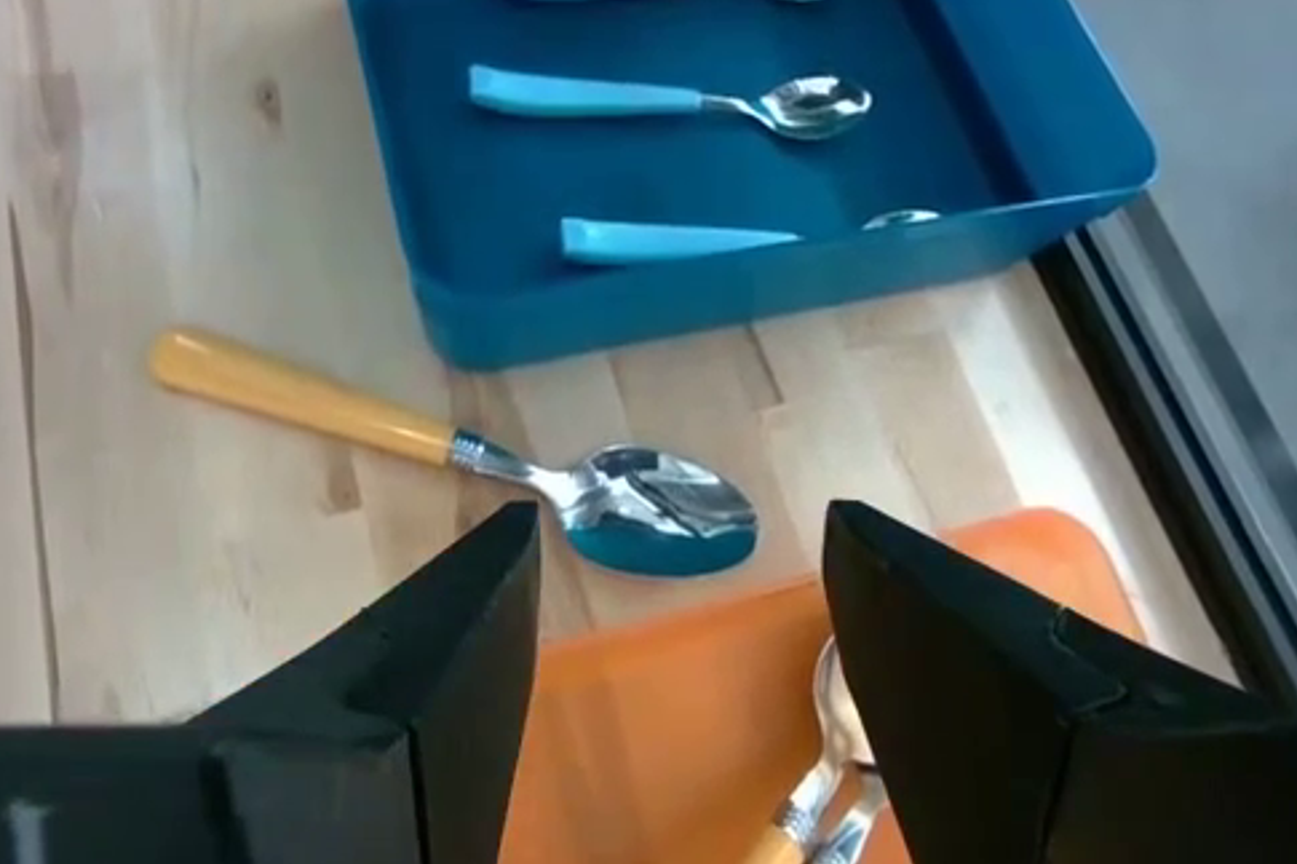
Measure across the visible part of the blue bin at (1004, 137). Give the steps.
Physical size ≈ 25.8 cm
Edges: (384, 151), (1081, 21)
Apparent size = √((1081 − 384)² + (151 − 21)²) = 709 px
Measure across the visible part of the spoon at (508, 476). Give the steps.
Physical size ≈ 18.4 cm
Edges: (167, 387), (754, 541)
Apparent size = √((754 − 167)² + (541 − 387)²) = 607 px
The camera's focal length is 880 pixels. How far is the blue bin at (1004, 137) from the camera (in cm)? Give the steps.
Distance from the camera = focal length × physical size / apparent size = 880 × 25.8 / 709 = 32.0 cm
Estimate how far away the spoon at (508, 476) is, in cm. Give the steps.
Distance from the camera = focal length × physical size / apparent size = 880 × 18.4 / 607 = 26.7 cm
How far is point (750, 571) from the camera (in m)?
0.279
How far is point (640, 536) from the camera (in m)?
0.260
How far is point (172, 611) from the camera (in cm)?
24.2
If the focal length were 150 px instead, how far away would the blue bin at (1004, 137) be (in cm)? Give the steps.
Distance from the camera = focal length × physical size / apparent size = 150 × 25.8 / 709 = 5.5 cm
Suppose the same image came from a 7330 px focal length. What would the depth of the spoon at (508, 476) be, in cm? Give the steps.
Distance from the camera = focal length × physical size / apparent size = 7330 × 18.4 / 607 = 222.2 cm
